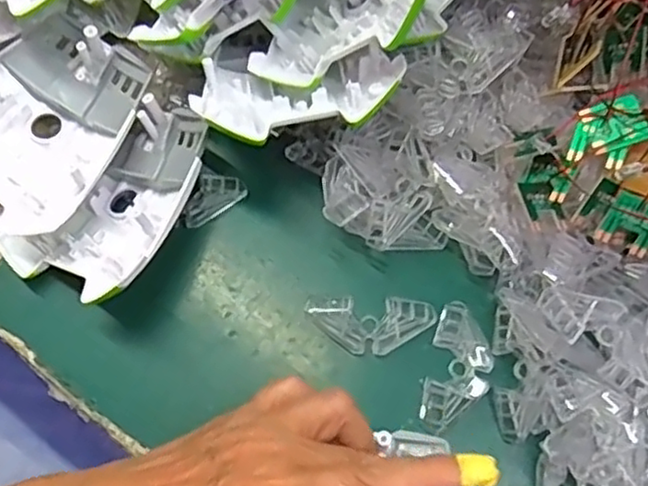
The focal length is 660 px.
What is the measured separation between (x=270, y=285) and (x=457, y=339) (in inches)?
3.96

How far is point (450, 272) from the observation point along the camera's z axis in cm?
35.9

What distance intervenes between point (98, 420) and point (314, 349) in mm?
111

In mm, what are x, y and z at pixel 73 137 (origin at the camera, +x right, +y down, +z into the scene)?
(-132, -55, 348)

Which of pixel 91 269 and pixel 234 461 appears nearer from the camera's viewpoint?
pixel 234 461

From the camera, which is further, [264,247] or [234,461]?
[264,247]

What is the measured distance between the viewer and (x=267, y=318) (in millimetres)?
343

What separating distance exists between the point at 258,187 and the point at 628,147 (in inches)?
7.42

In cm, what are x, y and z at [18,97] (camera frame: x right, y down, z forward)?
(-16.2, -7.7, 35.2)

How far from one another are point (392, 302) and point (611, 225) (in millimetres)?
112

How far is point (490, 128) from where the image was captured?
34.5cm

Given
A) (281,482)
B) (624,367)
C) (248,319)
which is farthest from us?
(248,319)

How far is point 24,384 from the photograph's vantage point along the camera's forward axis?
0.710 metres

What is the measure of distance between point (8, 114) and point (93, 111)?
0.044 m

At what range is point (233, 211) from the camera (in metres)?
0.363

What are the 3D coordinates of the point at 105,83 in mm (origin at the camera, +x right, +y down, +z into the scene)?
(-117, -85, 354)

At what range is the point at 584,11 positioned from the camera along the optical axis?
343 mm

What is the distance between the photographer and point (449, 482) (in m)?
0.247

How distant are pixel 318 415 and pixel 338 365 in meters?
0.058

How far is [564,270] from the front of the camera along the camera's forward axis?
32.4 centimetres

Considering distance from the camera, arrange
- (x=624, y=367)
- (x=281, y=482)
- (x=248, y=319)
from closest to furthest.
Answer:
(x=281, y=482) → (x=624, y=367) → (x=248, y=319)

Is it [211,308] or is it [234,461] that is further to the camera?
[211,308]

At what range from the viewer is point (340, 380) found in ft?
1.099
